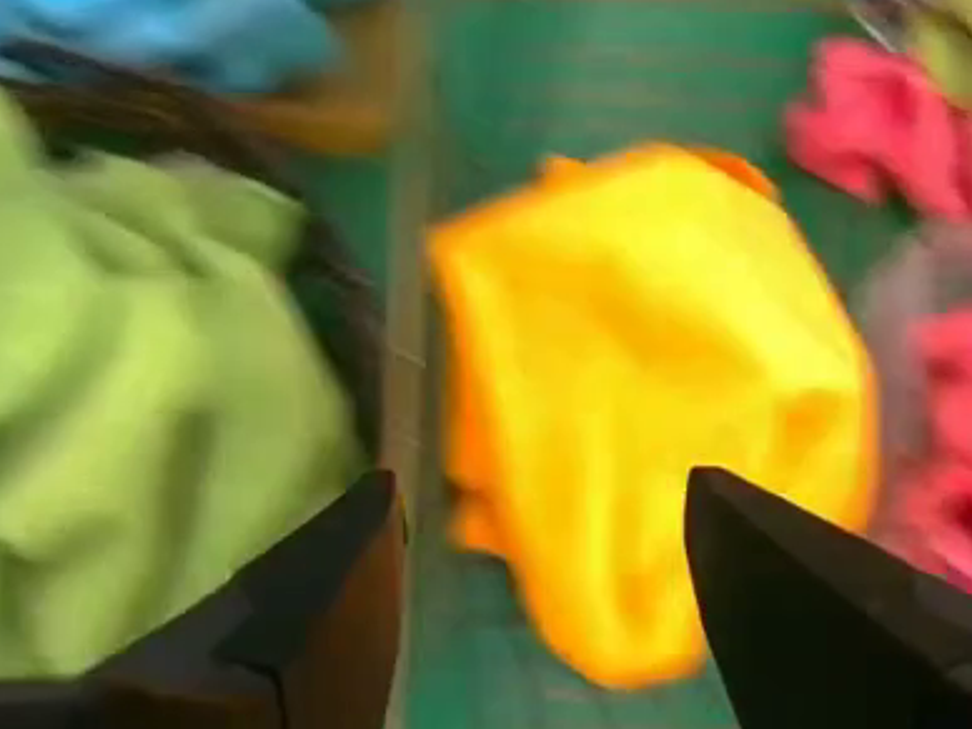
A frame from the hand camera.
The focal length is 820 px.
> Would the right arm have the shorter reach to the green towel at pixel [6, 412], if arms stood at the photo's left and right edges?
No.
> Which direction, right or left, would you tug the light blue towel at pixel [191, 3] to get it nearer the middle of the image?
Right.
